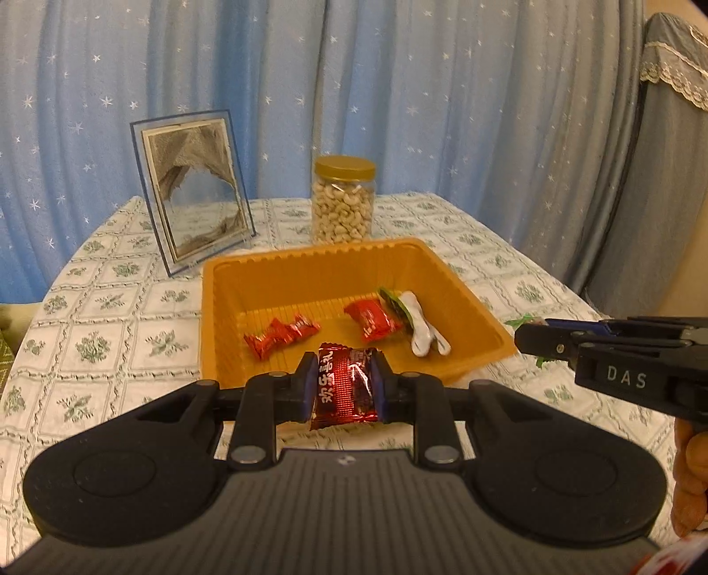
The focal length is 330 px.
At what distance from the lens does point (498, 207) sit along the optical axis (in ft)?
3.174

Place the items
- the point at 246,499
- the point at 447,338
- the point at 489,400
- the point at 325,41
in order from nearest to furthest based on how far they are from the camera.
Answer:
the point at 246,499 < the point at 489,400 < the point at 447,338 < the point at 325,41

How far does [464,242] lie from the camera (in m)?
0.591

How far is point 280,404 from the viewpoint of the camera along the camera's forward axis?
0.092 metres

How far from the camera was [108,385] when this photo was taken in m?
0.264

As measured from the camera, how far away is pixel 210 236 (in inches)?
18.13

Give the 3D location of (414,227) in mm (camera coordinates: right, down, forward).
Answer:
(136, -104, 634)

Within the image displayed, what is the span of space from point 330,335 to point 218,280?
13.7cm

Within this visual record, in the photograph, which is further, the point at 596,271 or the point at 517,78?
the point at 596,271

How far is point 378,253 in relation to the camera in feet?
1.349

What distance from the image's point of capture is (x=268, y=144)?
66.4 centimetres

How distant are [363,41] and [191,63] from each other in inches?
15.56

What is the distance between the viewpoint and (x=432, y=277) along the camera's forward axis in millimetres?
390

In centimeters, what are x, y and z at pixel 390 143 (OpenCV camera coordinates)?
(11.3, -34.5, 77.8)

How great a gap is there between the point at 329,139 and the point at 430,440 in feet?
2.470

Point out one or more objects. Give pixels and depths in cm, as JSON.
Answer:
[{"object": "cashew jar", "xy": [343, 204], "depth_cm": 48.1}, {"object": "orange tray", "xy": [310, 266], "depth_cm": 38.7}, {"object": "dark red candy", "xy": [348, 389], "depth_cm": 13.6}]

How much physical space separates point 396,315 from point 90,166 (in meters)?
0.757
